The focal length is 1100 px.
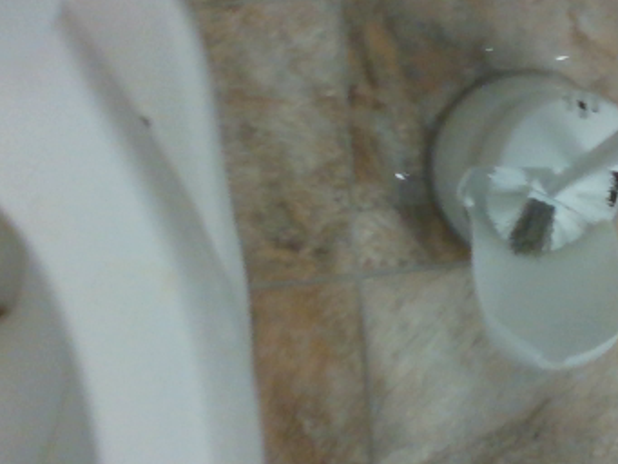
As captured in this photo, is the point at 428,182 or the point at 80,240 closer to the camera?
the point at 80,240

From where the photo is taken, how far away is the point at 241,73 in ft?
2.484

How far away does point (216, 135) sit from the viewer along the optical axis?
2.473 ft

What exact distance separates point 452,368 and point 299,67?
0.237 metres

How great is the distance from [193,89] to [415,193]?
0.168 m

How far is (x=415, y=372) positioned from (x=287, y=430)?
0.099 m

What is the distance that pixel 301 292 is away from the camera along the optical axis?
2.532 ft

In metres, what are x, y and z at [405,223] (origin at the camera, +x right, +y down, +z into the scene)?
(0.067, -0.006, 0.764)

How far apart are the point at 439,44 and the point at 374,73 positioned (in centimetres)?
4.9

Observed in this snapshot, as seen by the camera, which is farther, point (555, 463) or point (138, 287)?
point (555, 463)

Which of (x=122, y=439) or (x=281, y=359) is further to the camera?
(x=281, y=359)

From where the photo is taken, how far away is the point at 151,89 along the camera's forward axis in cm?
74.0

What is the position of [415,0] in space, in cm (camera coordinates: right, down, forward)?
(7.3, -15.9, 74.7)

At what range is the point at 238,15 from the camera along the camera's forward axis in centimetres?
75.3

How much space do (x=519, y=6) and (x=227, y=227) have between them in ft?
0.824

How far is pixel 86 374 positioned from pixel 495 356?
16.64 inches

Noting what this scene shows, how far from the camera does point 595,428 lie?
0.775m

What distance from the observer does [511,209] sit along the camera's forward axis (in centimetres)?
61.3

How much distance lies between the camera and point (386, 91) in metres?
0.754

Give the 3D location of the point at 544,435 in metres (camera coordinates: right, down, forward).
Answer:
(0.167, 0.145, 0.778)

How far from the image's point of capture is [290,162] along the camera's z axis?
762 mm
